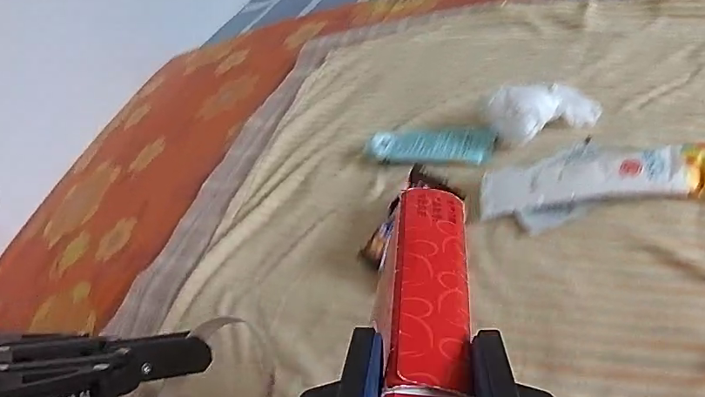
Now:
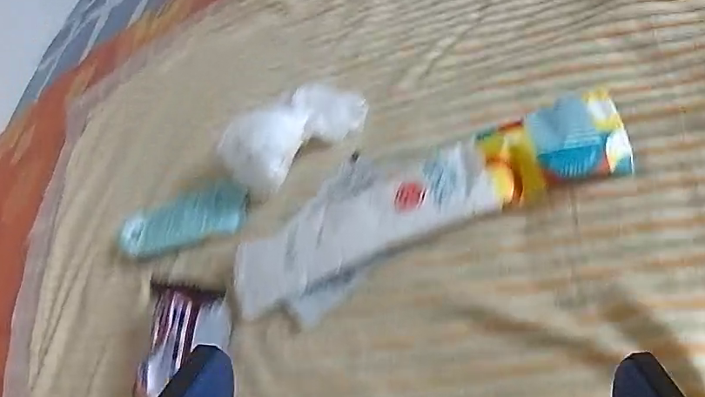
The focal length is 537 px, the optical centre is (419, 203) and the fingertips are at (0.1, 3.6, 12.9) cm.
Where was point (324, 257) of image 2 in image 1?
[560, 190]
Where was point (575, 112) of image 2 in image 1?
out of view
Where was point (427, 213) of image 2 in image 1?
[641, 181]
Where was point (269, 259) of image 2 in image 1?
[514, 183]
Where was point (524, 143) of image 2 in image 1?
out of view
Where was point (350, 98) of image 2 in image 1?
[591, 102]
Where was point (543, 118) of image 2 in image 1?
out of view
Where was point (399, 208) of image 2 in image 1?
[621, 174]
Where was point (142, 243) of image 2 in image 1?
[390, 151]
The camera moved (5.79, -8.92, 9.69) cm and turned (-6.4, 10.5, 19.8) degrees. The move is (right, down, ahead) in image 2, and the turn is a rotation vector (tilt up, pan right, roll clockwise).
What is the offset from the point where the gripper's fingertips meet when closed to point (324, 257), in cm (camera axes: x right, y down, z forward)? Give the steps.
In image 1: (560, 190)
Lens distortion: small
Corrected for the turn = (560, 190) rotated by (6.4, -10.5, -19.8) degrees = (439, 102)
Shift in y = 102 - 257 = -155 px
Pixels from centre = 102 - 203 = -101 px
Depth = (focal length * move down - pixels from centre * move ahead) / shift = (537 * (-8.92) - (-101) * 9.69) / (-155) = (-4790.04 - (-978.69)) / (-155) = -3811.35 / (-155) = 24.6 cm
Right of the camera = (x - centre x) * depth / focal length = (324 - 419) * 24.6 / 537 = -4.4 cm
Down from the camera = (y - centre y) * depth / focal length = (257 - 203) * 24.6 / 537 = 2.5 cm
Offset = (right, down, depth) - fingertips = (-4.4, 2.5, 24.6) - (0.1, 3.6, 12.9) = (-4.5, -1.1, 11.7) cm
Between the fingers? no
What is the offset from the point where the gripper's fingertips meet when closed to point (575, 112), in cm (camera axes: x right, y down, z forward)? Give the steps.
In image 1: out of view, so can't triangulate
Depth by eye: about 23.1 cm
Right of the camera: about 7.0 cm
Down from the camera: about -4.1 cm
Offset = (right, down, depth) - fingertips = (7.0, -4.1, 23.1) - (0.1, 3.6, 12.9) = (6.9, -7.7, 10.2) cm
Between the fingers? no
